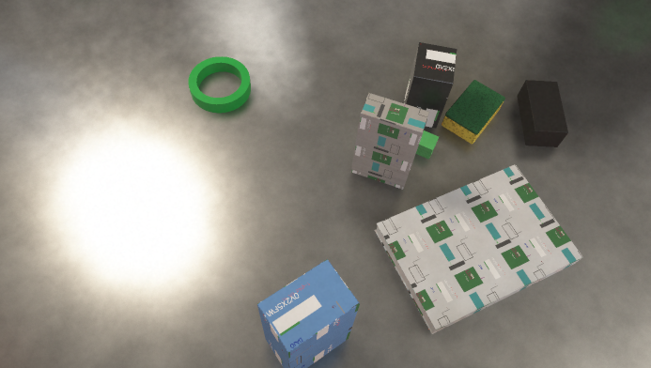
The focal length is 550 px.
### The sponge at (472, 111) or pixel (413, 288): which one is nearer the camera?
pixel (413, 288)

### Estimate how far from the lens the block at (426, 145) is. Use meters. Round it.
0.87

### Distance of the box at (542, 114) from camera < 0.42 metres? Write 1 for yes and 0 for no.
0

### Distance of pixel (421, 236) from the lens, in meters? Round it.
0.80

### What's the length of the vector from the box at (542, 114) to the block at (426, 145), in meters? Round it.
0.20

